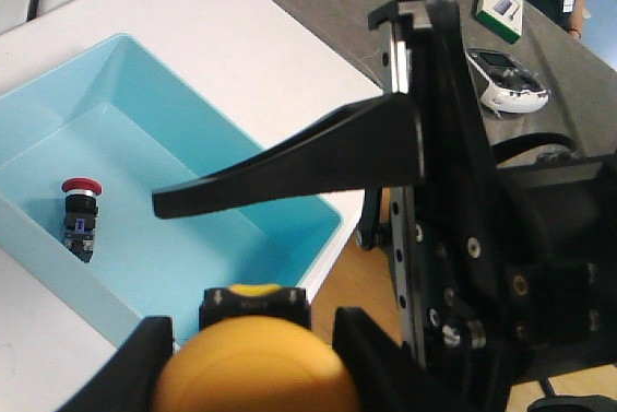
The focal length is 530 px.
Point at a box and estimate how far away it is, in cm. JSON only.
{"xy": [110, 118], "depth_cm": 62.6}
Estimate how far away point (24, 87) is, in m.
0.48
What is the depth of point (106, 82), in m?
0.61
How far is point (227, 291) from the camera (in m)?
0.12
